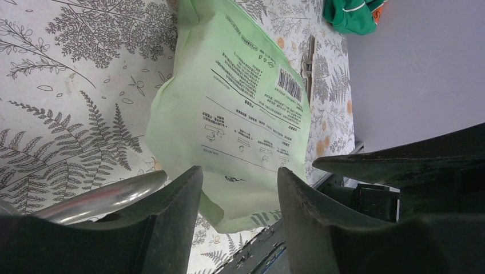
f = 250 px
Q: Right or left — which way should the gripper go to line up with the light green printed bag located at (229, 124)?
A: left
Q: If the robot picked up the metal rod located at (110, 198), which horizontal direction would it need to carry it to reach the light green printed bag located at (229, 124)?
A: right
Q: Is the metal rod located at (110, 198) positioned nearer to the camera than the light green printed bag located at (229, 124), or farther away from it? Answer with closer or farther.
A: closer
Q: In the image, to move the light green printed bag located at (229, 124) to the metal rod located at (110, 198), is the direction down or up?
A: down
